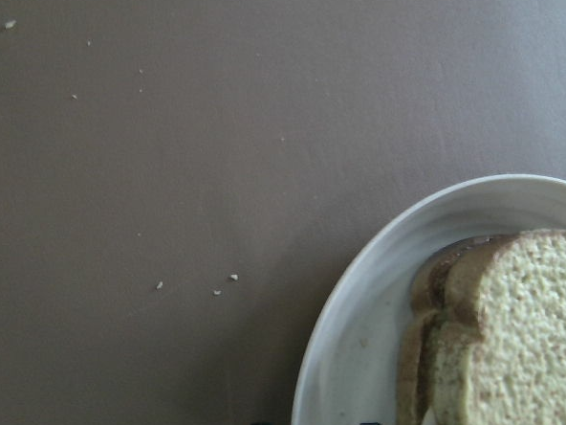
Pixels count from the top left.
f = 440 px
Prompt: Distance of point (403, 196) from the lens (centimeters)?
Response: 19.9 cm

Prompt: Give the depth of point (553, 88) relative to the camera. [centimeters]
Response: 22.6 cm

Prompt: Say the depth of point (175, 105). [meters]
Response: 0.181 m

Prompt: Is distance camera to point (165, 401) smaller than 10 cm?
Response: No

